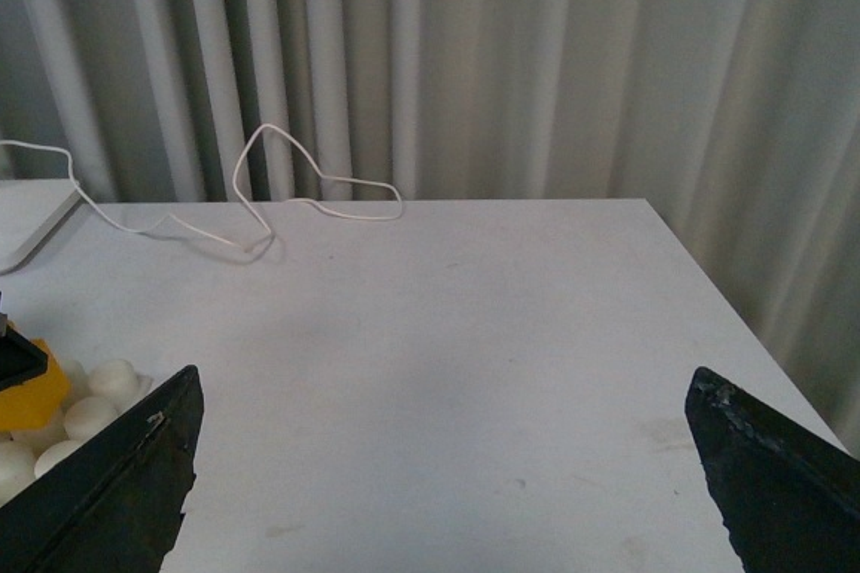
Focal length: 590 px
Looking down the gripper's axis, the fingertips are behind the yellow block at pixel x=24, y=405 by 14.2 cm.
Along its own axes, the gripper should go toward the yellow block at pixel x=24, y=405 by 19.2 cm left and 15.0 cm down.
